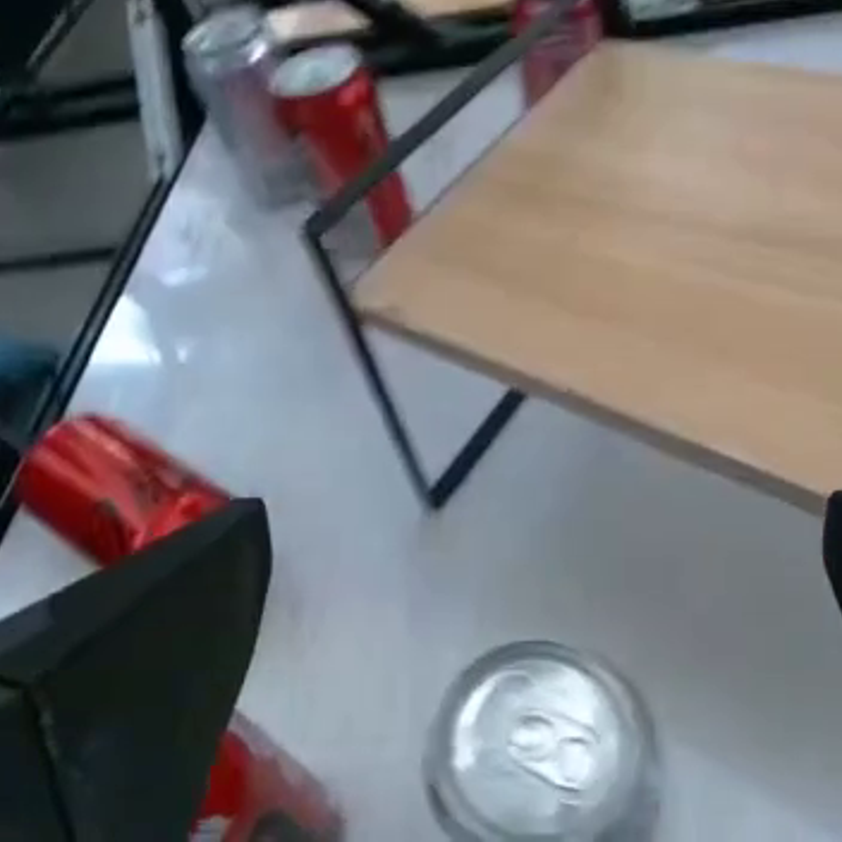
Which way, left or right, should the red Coke can seen at (108,491) be dragged across the image to reach the silver can seen at (539,747)?
[A] right
[B] left

[A] right

The red Coke can seen at (108,491) doesn't move, so does the silver can seen at (539,747) have to travel farther from the camera or closer to the camera to get to it?
[A] farther
[B] closer

[A] farther

Should the silver can seen at (539,747) go down or up in the frame in order to reach the red Coke can seen at (108,491)?
[A] down
[B] up

[B] up

